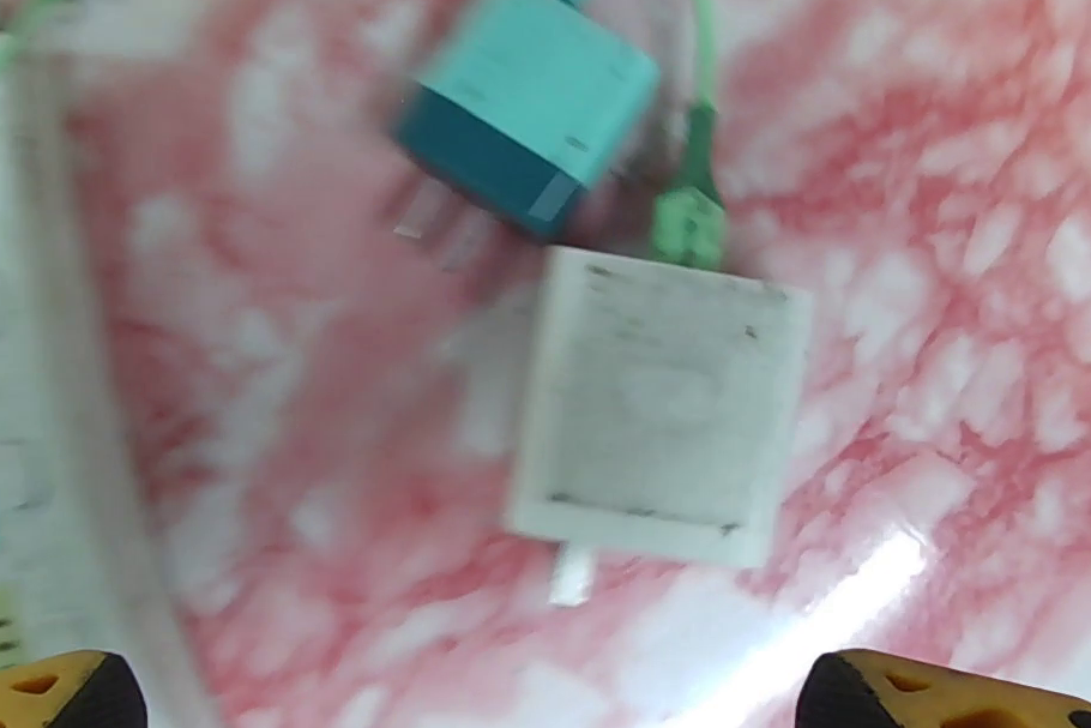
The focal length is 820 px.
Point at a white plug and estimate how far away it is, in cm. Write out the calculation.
Pixel: (665, 375)
Edge pixels: (637, 552), (683, 268)
Apparent span = √((683 − 637)² + (552 − 268)²) = 288 px
Actual span ≈ 5.4 cm
Distance from the camera = focal length × actual span / apparent span = 820 × 5.4 / 288 = 15.4 cm
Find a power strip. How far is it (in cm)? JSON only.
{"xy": [11, 504], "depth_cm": 16.9}
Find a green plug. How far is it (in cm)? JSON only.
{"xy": [687, 214], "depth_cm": 16.0}
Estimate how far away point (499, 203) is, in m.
0.159
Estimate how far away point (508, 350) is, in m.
0.184
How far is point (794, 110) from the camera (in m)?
0.177
